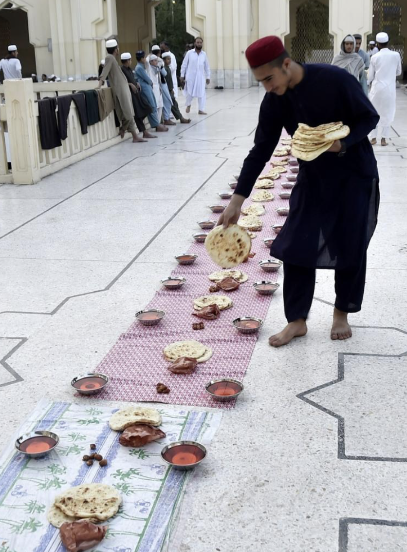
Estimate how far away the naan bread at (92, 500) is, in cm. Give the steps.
Opposite edges: (55, 498), (121, 504)
Real size ≈ 22.8 cm
Size in pixels = sqrt((121 - 55)^2 + (504 - 498)^2) = 66 px
Focal length ≈ 680 px
Depth = focal length * real size / size in pixels = 680 * 22.8 / 66 = 234.9 cm
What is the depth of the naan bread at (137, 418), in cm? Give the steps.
Opposite edges: (108, 421), (160, 414)
Real size ≈ 21.8 cm
Size in pixels = sqrt((160 - 108)^2 + (421 - 414)^2) = 52 px
Depth = focal length * real size / size in pixels = 680 * 21.8 / 52 = 285.1 cm
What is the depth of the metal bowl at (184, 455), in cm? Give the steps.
Opposite edges: (161, 455), (206, 455)
Real size ≈ 17.1 cm
Size in pixels = 206 - 161 = 45 px
Depth = focal length * real size / size in pixels = 680 * 17.1 / 45 = 258.4 cm
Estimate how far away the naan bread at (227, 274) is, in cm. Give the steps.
Opposite edges: (208, 275), (248, 276)
Real size ≈ 26.9 cm
Size in pixels = sqrt((248 - 208)^2 + (276 - 275)^2) = 40 px
Depth = focal length * real size / size in pixels = 680 * 26.9 / 40 = 457.3 cm
